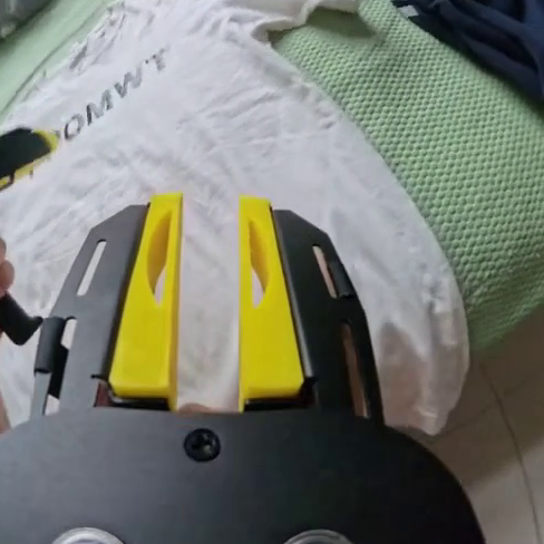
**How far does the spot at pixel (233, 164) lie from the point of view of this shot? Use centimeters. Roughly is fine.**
28

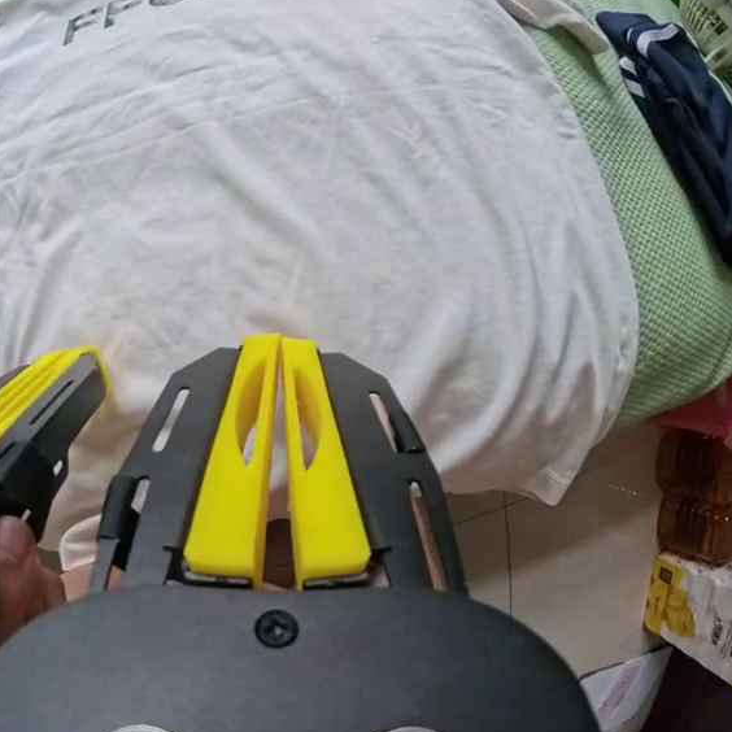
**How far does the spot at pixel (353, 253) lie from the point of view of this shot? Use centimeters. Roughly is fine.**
21

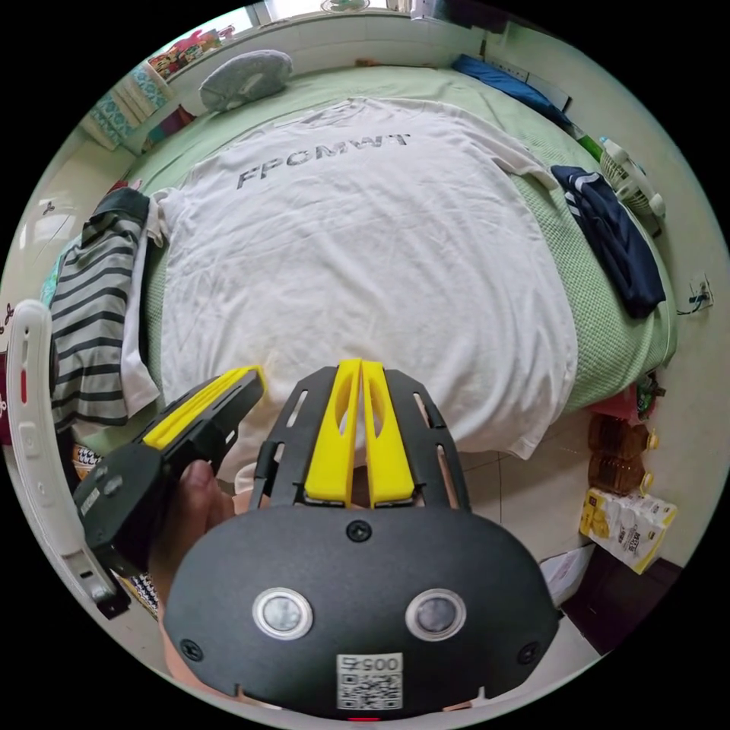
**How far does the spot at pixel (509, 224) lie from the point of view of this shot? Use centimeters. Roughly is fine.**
19

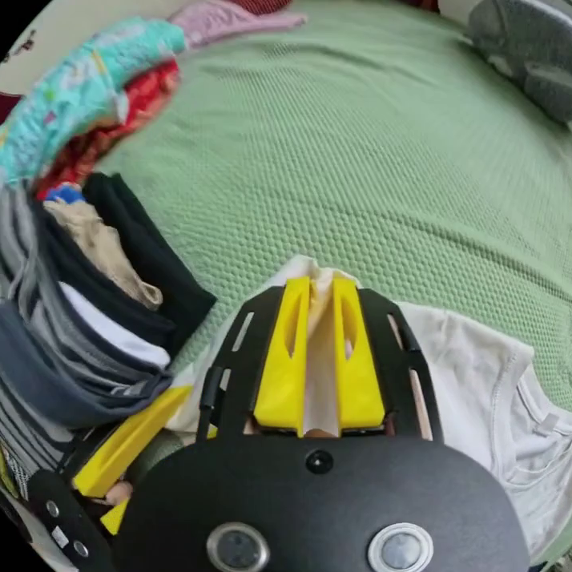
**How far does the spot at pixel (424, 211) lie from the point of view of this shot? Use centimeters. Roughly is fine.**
16

